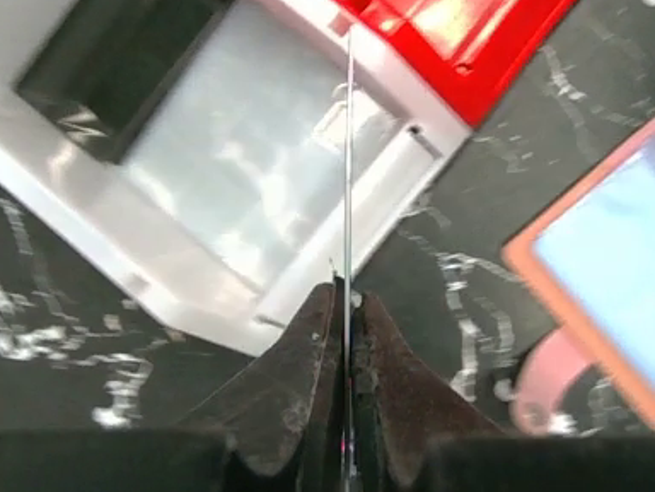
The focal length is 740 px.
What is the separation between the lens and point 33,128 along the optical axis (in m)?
0.299

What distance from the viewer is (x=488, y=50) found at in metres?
0.267

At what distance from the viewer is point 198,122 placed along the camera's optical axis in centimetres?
32.4

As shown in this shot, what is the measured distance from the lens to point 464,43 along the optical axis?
0.269 m

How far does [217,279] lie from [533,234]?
134 mm

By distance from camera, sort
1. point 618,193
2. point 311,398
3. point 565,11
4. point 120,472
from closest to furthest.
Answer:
1. point 120,472
2. point 311,398
3. point 565,11
4. point 618,193

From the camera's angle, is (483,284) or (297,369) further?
(483,284)

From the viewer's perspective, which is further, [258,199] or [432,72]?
[258,199]

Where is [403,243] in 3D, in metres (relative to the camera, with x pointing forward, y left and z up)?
(0.322, -0.034, 0.001)

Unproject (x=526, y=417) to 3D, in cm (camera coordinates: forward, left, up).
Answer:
(31.7, -8.6, -7.3)

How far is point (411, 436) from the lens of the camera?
0.077 meters

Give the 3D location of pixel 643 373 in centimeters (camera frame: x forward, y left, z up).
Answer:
(30.9, -13.4, -5.4)

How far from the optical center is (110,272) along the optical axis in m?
0.255

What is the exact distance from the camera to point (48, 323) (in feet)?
1.121

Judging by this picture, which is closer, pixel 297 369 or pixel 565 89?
pixel 297 369

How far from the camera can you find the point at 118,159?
0.325 metres

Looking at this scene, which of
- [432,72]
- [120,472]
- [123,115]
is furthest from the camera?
[123,115]

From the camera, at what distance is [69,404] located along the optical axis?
0.344 meters

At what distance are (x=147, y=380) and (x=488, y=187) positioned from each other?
0.175m

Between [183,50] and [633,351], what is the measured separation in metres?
0.231

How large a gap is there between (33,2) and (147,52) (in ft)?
0.159

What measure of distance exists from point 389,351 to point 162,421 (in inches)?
10.04
